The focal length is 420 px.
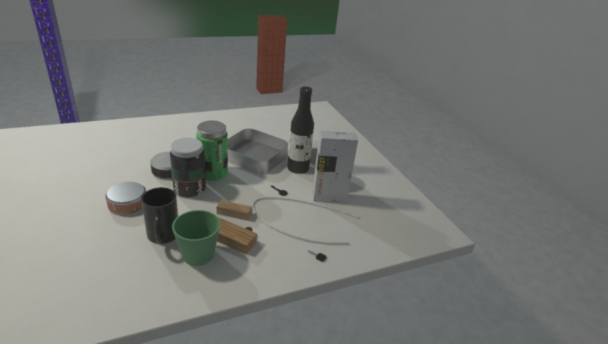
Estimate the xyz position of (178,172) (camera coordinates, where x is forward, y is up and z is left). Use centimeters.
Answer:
(94.5, -0.1, 28.4)

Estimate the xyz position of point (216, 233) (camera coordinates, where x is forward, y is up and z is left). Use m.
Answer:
(0.784, -0.117, 0.166)

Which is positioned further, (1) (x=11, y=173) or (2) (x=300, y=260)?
(1) (x=11, y=173)

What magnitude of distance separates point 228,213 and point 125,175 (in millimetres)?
304

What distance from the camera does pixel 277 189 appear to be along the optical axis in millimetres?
1042

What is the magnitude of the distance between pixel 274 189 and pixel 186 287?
0.357 metres

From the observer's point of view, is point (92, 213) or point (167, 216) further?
point (92, 213)

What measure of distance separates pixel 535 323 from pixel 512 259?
42.3 cm

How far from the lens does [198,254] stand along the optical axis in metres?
0.788

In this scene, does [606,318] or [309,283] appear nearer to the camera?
[309,283]

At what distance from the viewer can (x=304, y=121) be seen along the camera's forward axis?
103.5 cm

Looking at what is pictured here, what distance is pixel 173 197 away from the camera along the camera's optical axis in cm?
85.2

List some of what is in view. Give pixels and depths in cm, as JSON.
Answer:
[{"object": "block", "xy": [234, 210], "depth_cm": 92.9}, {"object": "bottle", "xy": [301, 134], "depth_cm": 104.9}, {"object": "box", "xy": [334, 165], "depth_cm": 96.6}]

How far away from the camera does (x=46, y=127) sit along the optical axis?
119.4 cm

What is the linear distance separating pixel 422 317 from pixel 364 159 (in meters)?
1.068

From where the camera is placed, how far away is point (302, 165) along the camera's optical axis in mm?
1103

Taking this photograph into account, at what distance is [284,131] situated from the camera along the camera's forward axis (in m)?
1.308

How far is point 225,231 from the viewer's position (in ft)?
2.836
